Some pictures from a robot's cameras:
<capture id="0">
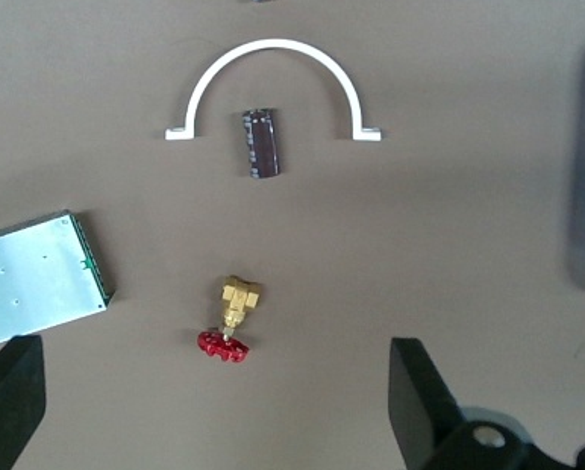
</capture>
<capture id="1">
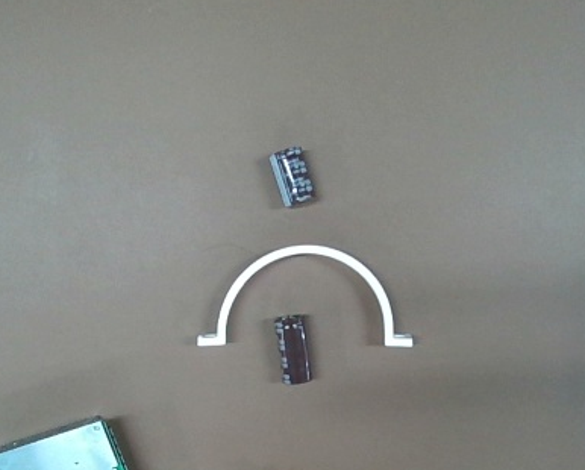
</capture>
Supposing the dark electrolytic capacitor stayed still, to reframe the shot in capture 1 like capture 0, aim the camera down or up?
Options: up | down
down

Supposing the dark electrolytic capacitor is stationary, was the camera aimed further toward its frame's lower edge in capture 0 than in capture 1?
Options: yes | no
yes

